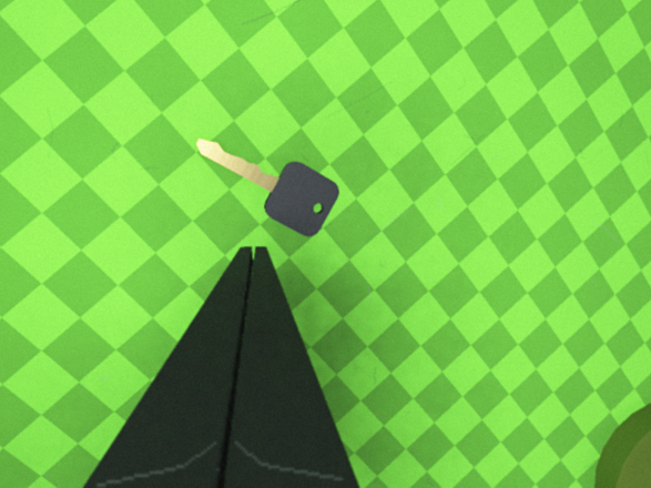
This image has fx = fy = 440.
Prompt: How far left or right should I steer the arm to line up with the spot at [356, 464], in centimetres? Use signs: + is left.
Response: -3.9

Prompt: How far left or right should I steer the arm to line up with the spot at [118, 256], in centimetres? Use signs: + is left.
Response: +5.4

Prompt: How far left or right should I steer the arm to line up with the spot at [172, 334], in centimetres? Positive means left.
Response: +3.7

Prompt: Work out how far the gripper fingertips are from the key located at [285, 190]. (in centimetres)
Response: 5.7

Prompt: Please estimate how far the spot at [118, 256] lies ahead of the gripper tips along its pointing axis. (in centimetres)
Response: 3.9

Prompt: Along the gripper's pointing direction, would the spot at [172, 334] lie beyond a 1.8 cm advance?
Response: Yep.

